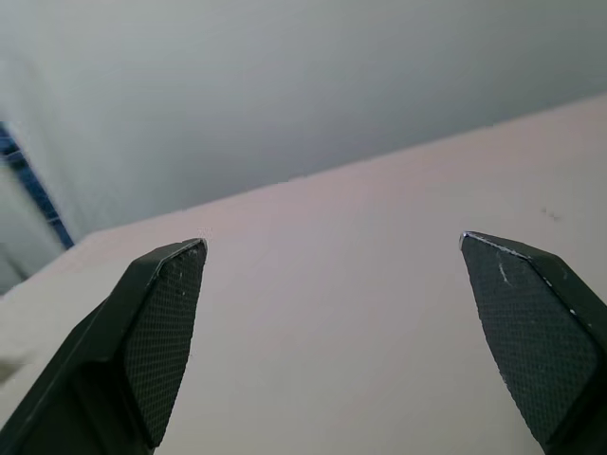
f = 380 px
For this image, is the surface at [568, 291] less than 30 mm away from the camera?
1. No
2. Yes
1. No
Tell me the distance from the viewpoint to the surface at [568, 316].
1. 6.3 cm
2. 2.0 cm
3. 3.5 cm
1. 6.3 cm
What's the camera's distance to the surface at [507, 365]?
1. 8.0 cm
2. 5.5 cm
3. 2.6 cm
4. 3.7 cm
1. 8.0 cm
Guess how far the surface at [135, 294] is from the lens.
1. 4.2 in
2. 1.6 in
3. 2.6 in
3. 2.6 in
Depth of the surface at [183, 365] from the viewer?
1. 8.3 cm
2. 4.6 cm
1. 8.3 cm
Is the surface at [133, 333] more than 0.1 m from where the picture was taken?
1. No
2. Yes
1. No
